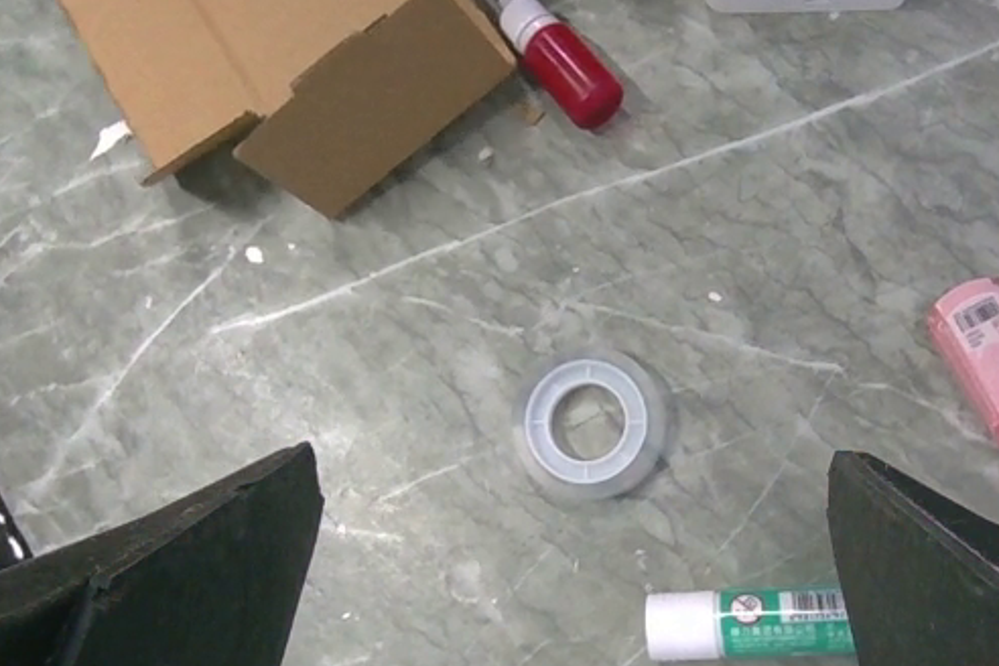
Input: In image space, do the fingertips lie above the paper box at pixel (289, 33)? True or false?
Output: false
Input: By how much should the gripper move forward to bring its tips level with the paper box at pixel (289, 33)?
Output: 18.6 cm
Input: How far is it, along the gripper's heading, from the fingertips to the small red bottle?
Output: 18.8 cm
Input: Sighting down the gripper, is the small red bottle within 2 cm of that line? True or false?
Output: false
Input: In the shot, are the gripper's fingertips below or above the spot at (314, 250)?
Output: below
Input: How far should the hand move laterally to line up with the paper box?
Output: 9.9 cm left
